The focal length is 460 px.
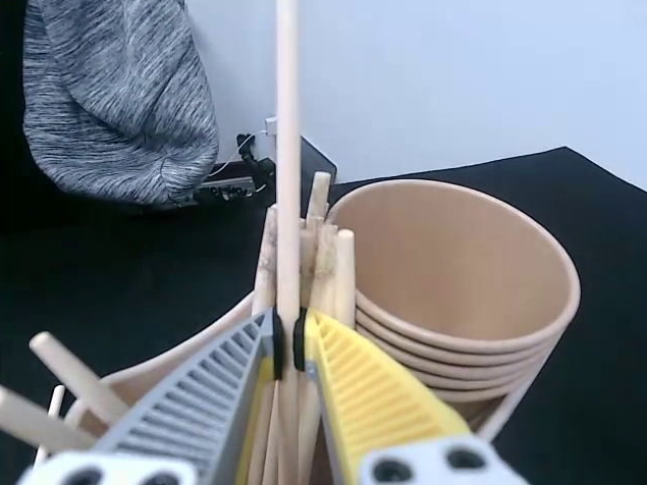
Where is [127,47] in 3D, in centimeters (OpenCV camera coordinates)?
(-15.6, -15.6, 36.6)

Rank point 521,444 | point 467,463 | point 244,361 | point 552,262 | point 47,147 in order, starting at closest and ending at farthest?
point 467,463
point 244,361
point 552,262
point 521,444
point 47,147

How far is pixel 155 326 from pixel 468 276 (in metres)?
0.216

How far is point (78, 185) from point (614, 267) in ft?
1.610

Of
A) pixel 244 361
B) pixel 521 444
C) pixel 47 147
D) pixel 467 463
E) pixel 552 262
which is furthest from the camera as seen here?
pixel 47 147

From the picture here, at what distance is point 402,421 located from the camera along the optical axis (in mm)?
87

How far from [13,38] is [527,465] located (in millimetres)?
496

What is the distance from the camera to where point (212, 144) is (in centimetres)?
39.6

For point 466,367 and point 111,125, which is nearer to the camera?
point 466,367

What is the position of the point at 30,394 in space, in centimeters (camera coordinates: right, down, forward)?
(-16.9, 8.8, 26.5)

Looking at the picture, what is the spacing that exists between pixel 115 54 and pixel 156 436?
37.7 centimetres

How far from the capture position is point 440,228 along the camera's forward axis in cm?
18.1

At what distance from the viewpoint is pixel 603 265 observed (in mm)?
444

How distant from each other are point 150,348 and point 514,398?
0.231 meters

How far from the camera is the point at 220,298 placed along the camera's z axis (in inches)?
13.31

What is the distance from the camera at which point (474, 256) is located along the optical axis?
17.9 centimetres

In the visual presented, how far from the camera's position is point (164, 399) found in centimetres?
9.0

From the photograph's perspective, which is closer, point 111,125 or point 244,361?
point 244,361

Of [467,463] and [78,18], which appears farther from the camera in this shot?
[78,18]

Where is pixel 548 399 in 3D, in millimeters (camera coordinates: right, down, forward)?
(152, 106, 320)

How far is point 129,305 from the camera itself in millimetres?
321

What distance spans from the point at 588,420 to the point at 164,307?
0.967 ft

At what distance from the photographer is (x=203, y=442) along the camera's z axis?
0.267ft
